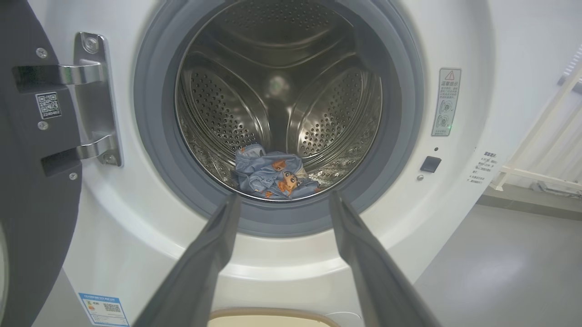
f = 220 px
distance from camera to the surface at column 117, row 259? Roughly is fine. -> About 0.31 meters.
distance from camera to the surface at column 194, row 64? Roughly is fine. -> About 0.54 meters.
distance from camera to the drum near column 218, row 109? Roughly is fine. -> About 0.59 meters.
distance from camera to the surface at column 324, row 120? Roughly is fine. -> About 0.61 meters.
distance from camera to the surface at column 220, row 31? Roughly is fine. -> About 0.50 meters.
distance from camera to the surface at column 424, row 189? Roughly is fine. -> About 0.32 meters.
